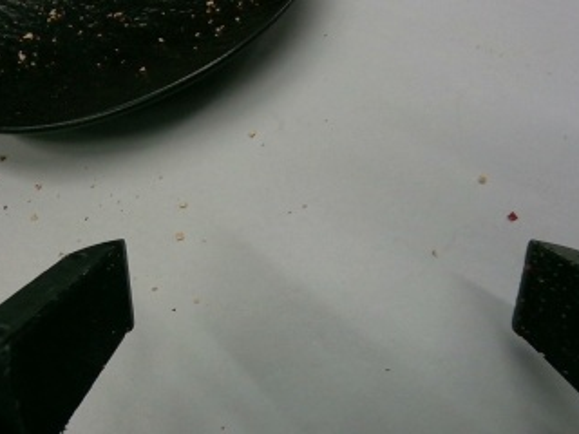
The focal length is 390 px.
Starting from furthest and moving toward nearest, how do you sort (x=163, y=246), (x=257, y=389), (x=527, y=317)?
(x=163, y=246) > (x=257, y=389) > (x=527, y=317)

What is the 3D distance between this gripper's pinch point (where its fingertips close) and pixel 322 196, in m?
0.028

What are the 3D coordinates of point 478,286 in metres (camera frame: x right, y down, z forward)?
(0.053, 0.020, 0.111)

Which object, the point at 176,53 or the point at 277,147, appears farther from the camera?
the point at 176,53

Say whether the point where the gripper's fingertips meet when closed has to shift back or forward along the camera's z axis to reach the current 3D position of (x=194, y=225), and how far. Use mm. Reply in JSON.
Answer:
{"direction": "forward", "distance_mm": 27}

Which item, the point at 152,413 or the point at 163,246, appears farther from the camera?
the point at 163,246

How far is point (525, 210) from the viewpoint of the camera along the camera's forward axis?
12.0 centimetres

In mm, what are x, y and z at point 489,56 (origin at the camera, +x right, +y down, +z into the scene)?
(80, -64, 157)

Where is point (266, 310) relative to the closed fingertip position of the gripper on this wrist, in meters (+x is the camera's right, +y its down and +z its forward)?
(-0.014, 0.022, 0.006)

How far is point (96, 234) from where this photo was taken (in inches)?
5.74

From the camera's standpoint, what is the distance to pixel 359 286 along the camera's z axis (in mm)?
117

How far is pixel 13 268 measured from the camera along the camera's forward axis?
14.4 centimetres

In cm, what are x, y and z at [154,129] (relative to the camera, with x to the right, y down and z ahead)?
(-5.9, -3.8, 17.0)

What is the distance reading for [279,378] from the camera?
107mm

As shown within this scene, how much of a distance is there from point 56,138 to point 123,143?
37 millimetres

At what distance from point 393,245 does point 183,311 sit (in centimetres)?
6.9

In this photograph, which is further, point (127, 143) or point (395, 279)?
point (127, 143)

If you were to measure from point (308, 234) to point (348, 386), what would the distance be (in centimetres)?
4.8

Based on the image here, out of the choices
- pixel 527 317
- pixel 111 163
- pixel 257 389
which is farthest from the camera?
pixel 111 163

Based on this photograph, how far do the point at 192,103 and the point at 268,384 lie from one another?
124 mm

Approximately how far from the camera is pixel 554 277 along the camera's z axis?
0.073 meters

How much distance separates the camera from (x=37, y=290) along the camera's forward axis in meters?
0.066

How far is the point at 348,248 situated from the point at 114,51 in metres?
0.154

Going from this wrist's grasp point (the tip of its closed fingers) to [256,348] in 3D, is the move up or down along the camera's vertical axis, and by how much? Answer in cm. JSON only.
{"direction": "down", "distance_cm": 3.1}

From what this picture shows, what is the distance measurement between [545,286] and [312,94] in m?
0.117

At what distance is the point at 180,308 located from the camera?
124mm

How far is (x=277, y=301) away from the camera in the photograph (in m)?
0.119
